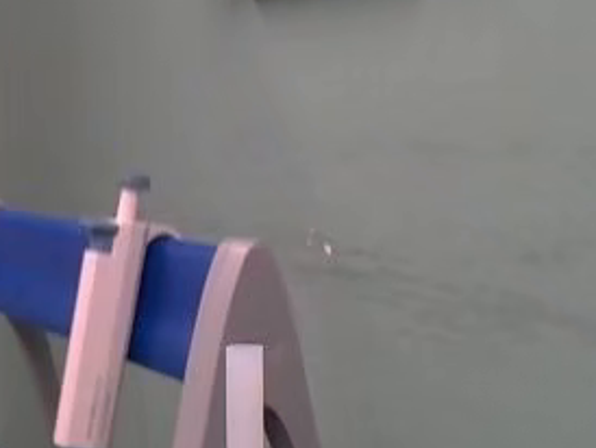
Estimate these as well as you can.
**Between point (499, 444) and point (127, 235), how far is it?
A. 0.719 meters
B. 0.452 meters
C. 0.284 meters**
B

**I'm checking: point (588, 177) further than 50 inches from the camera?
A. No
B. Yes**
A

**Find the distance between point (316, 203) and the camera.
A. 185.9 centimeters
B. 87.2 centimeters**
B

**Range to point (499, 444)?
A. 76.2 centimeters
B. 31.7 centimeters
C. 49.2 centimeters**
A

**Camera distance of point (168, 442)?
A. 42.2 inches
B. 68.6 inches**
A

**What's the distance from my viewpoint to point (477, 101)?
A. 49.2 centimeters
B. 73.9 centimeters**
B

